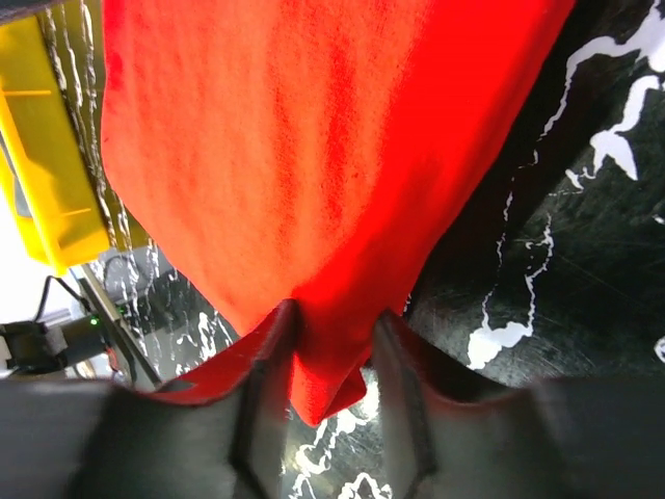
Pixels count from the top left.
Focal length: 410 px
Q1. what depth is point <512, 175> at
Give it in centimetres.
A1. 11.6 cm

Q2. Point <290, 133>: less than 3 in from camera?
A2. nope

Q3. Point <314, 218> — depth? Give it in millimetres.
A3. 131 mm

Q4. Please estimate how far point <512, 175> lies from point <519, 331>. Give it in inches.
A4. 1.9 in

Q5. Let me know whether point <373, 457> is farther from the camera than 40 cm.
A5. nope

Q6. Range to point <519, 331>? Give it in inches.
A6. 5.1 in

